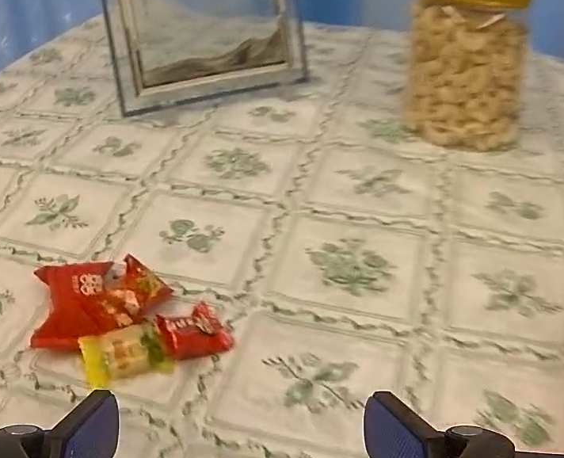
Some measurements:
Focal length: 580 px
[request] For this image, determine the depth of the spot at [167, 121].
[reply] 49.4 centimetres
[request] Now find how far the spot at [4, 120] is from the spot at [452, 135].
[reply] 40.1 centimetres
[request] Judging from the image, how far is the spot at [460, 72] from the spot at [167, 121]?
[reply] 24.3 centimetres
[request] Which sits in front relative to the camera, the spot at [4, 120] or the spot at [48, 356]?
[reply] The spot at [48, 356]
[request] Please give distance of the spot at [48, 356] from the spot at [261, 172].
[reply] 20.4 centimetres
